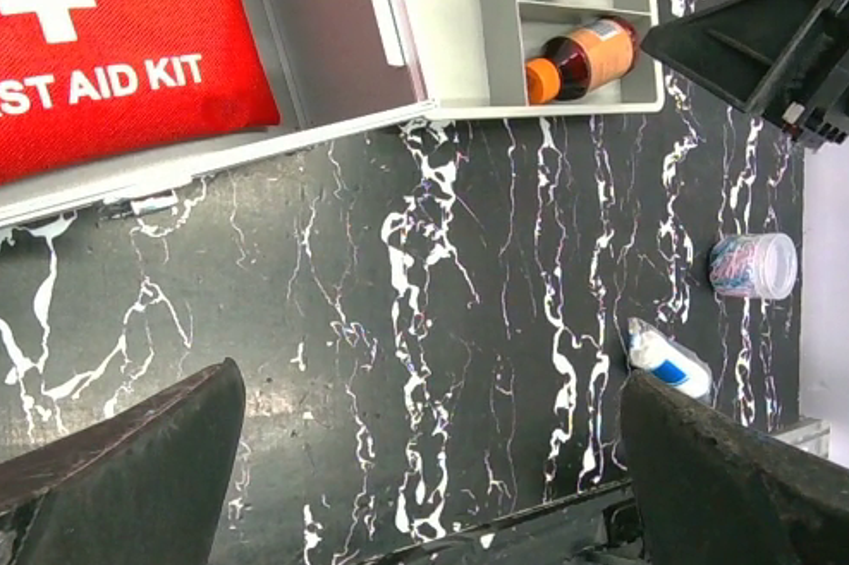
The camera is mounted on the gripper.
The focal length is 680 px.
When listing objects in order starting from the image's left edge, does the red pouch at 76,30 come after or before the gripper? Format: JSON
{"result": "before"}

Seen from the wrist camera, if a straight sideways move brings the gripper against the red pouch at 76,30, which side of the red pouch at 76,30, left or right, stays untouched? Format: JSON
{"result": "left"}

